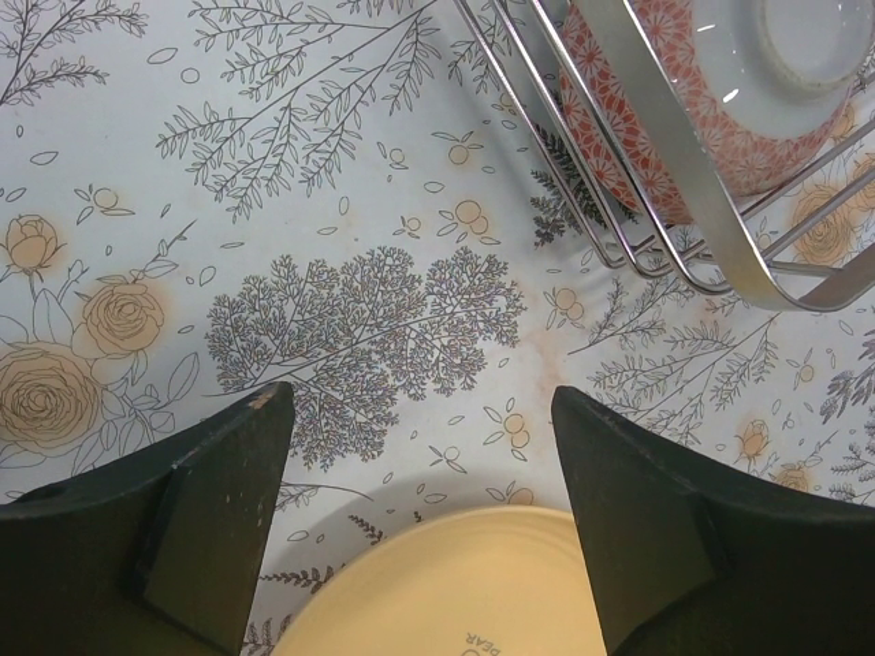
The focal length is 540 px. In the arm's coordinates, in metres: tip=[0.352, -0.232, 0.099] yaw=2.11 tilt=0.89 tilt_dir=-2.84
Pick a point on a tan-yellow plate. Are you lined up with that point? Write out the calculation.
Tan-yellow plate: at (490, 581)
Spot straight below the gripper: (372, 371)
Gap right in the picture ~ 0.053 m
Gap up in the picture ~ -0.095 m
Picture right, in the arm's axes = (cos(yaw), sin(yaw)) = (cos(2.11), sin(2.11)) = (-0.513, 0.858)
Picture up, in the arm's axes = (-sin(yaw), cos(yaw)) = (-0.858, -0.513)
Move = gap right * picture right + gap up * picture up = 0.053 * (-0.513, 0.858) + (-0.095) * (-0.858, -0.513) = (0.054, 0.094) m
Target = tip + move = (0.352, -0.232) + (0.054, 0.094) = (0.406, -0.138) m
Distance to move = sqrt(0.054**2 + 0.094**2) = 0.108 m
Lined up (within 0.02 m)? 0.108 >= 0.02, so no
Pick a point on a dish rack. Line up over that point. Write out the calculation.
Dish rack: at (752, 276)
Spot straight below the gripper: (372, 371)
Gap right in the picture ~ 0.076 m
Gap up in the picture ~ 0.034 m
Picture right, in the arm's axes = (cos(yaw), sin(yaw)) = (cos(2.11), sin(2.11)) = (-0.513, 0.858)
Picture up, in the arm's axes = (-sin(yaw), cos(yaw)) = (-0.858, -0.513)
Move = gap right * picture right + gap up * picture up = 0.076 * (-0.513, 0.858) + 0.034 * (-0.858, -0.513) = (-0.068, 0.048) m
Target = tip + move = (0.352, -0.232) + (-0.068, 0.048) = (0.284, -0.184) m
Distance to move = sqrt((-0.068)**2 + 0.048**2) = 0.083 m
Lined up before moving (within 0.02 m)? 0.083 >= 0.02, so no
